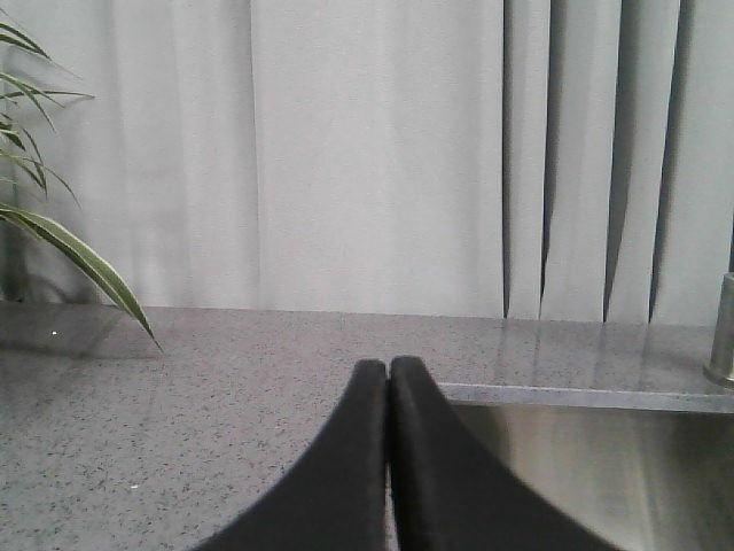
I need to know: is the spot at (373, 444) over 10 cm from the camera? Write 1 for yes and 0 for no.

0

I need to know: is the spot at (405, 277) over 30 cm from the camera? Write 1 for yes and 0 for no.

1

I need to know: is the spot at (475, 136) over 30 cm from the camera? Write 1 for yes and 0 for no.

1

I need to know: is the spot at (591, 68) over 30 cm from the camera? Write 1 for yes and 0 for no.

1

I need to know: is the spot at (273, 482) over 20 cm from the camera? Write 1 for yes and 0 for no.

1

I need to know: is the spot at (93, 330) over 20 cm from the camera? Write 1 for yes and 0 for no.

1

